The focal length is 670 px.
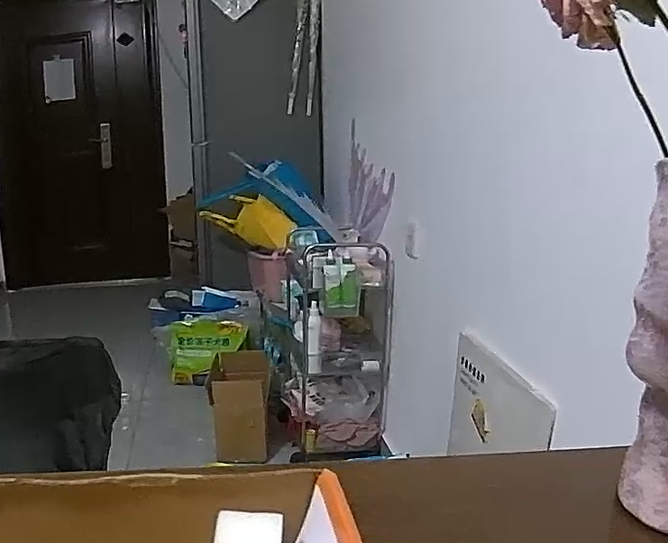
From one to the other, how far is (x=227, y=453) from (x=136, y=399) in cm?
72.3

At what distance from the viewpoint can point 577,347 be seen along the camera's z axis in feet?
3.25

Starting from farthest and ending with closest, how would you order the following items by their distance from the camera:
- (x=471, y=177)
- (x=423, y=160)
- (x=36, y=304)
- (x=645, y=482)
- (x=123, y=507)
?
(x=36, y=304) > (x=423, y=160) > (x=471, y=177) > (x=645, y=482) > (x=123, y=507)

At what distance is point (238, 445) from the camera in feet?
6.60

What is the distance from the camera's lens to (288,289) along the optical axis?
2.25 m

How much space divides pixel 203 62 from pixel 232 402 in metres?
1.52

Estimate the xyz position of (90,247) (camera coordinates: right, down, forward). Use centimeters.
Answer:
(-167.8, -20.9, 451.3)

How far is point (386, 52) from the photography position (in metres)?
1.92

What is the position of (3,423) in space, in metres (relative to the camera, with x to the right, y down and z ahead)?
(-0.588, 0.255, 1.073)

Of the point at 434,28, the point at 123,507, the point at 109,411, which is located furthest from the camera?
the point at 434,28

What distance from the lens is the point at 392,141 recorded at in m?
1.93

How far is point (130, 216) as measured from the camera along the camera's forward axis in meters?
4.54

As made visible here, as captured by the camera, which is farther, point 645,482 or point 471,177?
point 471,177

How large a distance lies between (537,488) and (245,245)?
7.741 ft

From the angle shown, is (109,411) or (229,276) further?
(229,276)

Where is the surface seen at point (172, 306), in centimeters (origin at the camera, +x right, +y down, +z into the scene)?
(-73.9, 15.3, 304.1)

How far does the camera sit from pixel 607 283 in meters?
0.92

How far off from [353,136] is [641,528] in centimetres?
207.3

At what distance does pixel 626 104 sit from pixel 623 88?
0.078 ft

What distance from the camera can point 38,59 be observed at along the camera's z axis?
4.17m

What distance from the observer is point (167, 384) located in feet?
8.89

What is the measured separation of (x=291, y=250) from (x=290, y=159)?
0.91 metres
